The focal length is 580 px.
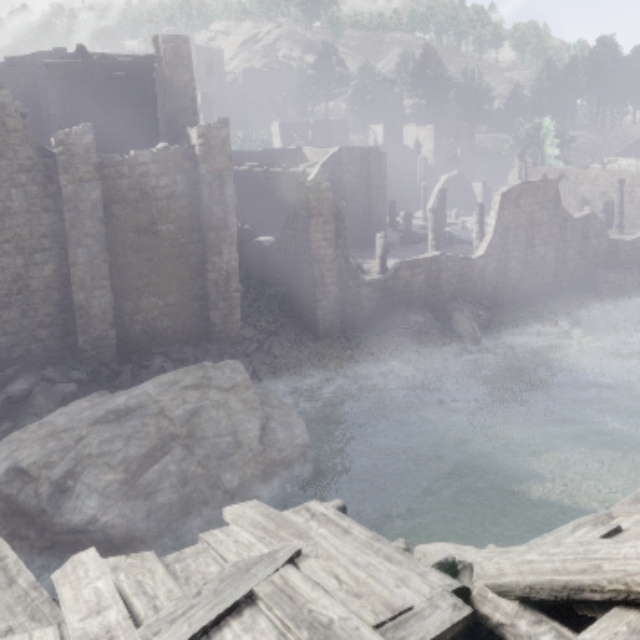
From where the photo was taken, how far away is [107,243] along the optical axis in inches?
865

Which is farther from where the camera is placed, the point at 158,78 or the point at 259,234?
the point at 259,234

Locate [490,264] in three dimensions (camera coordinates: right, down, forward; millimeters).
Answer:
(9544, -3178, 31744)

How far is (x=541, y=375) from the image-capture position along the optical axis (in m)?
25.0

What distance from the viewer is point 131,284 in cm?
2275

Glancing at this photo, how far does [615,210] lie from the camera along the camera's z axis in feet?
135

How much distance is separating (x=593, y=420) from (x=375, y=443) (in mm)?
8443

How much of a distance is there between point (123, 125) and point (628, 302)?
30.6m

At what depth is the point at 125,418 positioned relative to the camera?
626 inches

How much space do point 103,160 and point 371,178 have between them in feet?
67.1

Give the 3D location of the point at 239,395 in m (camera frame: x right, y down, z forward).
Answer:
(-2.46, 2.22, 18.35)

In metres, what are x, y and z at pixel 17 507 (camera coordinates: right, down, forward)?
(-6.78, 4.11, 13.80)

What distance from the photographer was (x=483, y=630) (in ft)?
17.6

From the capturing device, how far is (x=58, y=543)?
1395 centimetres

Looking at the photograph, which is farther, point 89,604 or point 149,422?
point 149,422

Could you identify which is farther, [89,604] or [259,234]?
[259,234]

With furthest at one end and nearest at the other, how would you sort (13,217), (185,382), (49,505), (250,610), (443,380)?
(443,380) → (13,217) → (185,382) → (49,505) → (250,610)

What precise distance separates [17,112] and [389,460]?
1724 cm

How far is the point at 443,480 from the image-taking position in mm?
18266

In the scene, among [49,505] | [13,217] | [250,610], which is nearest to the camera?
[250,610]

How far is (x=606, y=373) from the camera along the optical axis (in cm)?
2584

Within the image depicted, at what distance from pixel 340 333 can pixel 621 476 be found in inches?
533

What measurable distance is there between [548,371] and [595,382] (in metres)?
2.04
